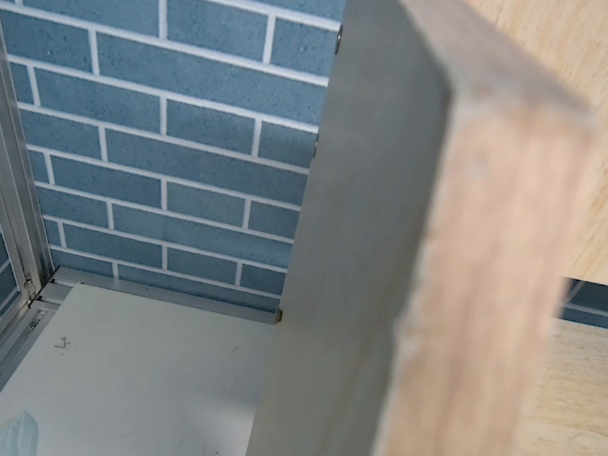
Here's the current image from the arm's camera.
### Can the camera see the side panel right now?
Yes.

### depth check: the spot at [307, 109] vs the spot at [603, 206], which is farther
The spot at [307, 109].

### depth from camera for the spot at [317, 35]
371 mm.

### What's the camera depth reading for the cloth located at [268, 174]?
No cloth in view.

